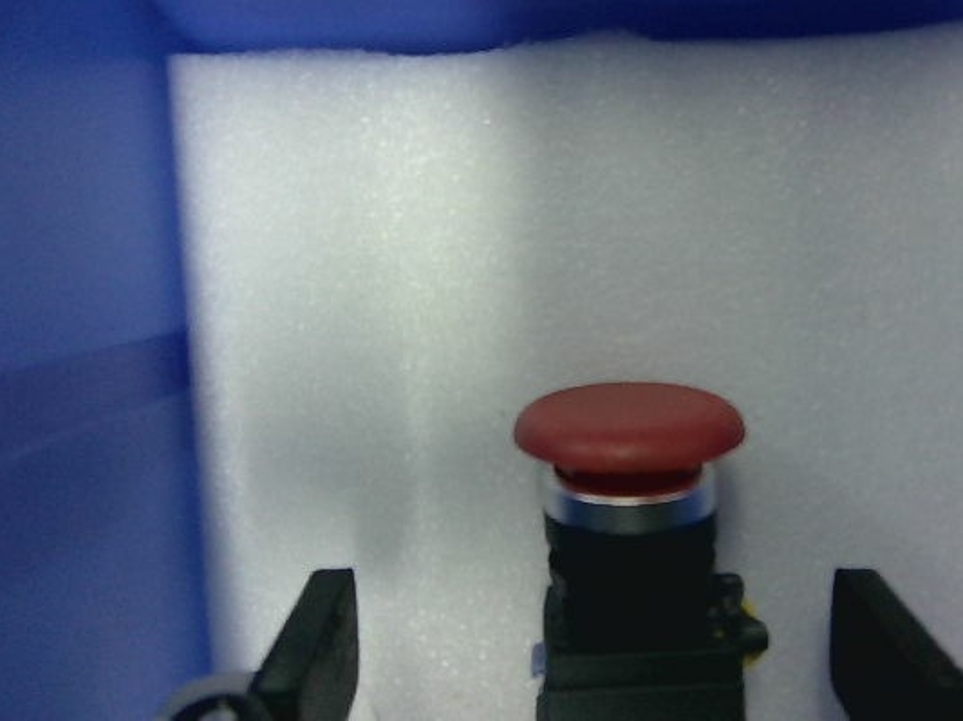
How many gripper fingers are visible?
Two fingers
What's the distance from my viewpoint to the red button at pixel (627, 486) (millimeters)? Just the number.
131
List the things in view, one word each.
Button, gripper, foam, bin
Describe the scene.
A push button with a red mushroom-shaped cap, a silver collar and a black body lies on a white, foam-like surface. Blue walls border the surface at the left and top. Dark gripper fingers reach in from the bottom on either side of the button.
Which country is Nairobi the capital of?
Kenya
